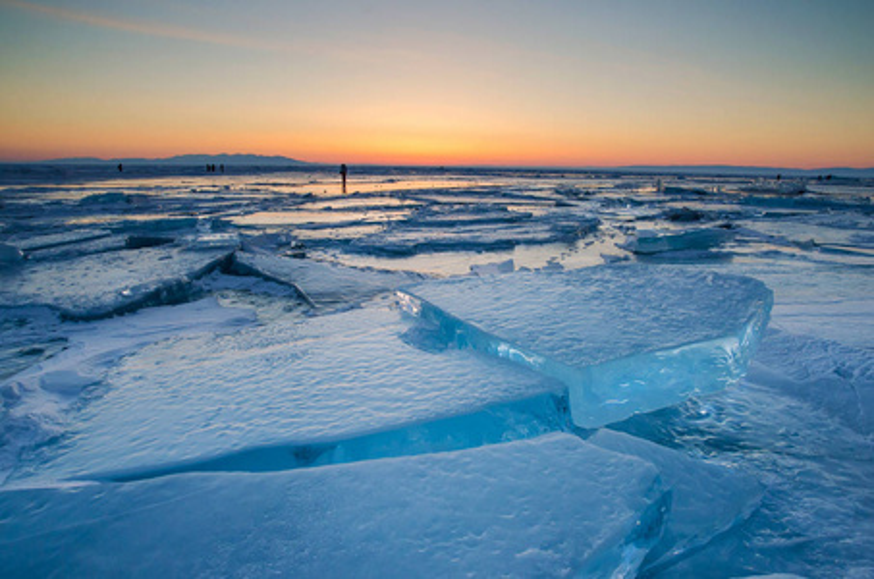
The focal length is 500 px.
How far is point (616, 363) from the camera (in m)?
1.626
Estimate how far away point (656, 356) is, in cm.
168.4
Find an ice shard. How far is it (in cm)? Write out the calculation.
Location: (276, 394)
Edge pixels: (14, 475), (554, 383)
Apparent span = sqrt((554 - 14)**2 + (475 - 383)**2) = 548 px
Physical span ~ 185.0 cm
Distance = focal length * physical span / apparent span = 500 * 185.0 / 548 = 168.8 cm
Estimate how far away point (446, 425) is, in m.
1.462
